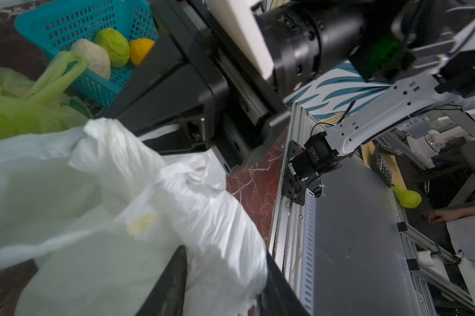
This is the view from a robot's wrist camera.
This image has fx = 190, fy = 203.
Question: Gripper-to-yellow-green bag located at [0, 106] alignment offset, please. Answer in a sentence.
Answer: Shift 21.2cm left and 3.5cm up.

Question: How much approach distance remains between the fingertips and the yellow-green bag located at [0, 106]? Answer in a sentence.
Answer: The yellow-green bag located at [0, 106] is 11.7cm ahead.

